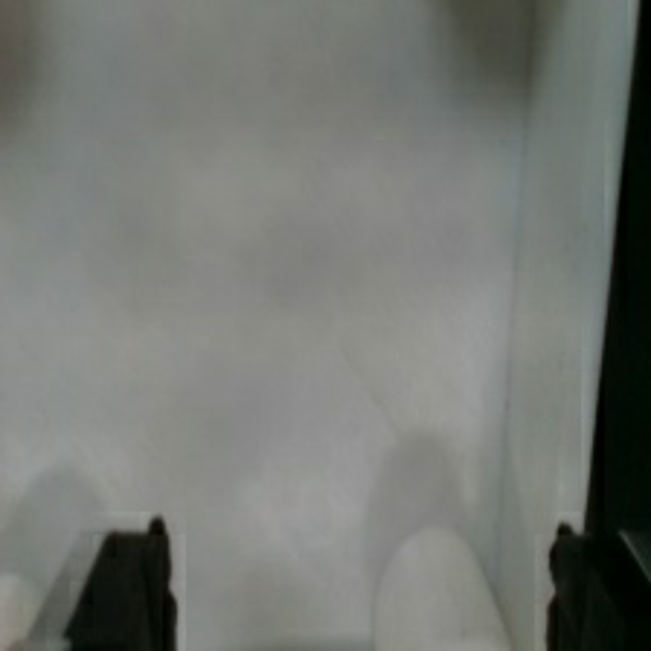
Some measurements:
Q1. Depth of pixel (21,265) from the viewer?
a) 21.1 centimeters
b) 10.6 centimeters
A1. b) 10.6 centimeters

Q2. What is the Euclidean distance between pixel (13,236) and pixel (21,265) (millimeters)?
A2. 4 millimeters.

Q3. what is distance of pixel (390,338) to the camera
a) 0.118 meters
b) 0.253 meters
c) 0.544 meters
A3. a) 0.118 meters

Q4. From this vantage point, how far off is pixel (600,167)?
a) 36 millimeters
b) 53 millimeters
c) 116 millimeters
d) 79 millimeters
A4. c) 116 millimeters

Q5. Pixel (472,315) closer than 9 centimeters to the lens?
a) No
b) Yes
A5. a) No

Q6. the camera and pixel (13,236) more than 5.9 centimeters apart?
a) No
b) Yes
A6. b) Yes

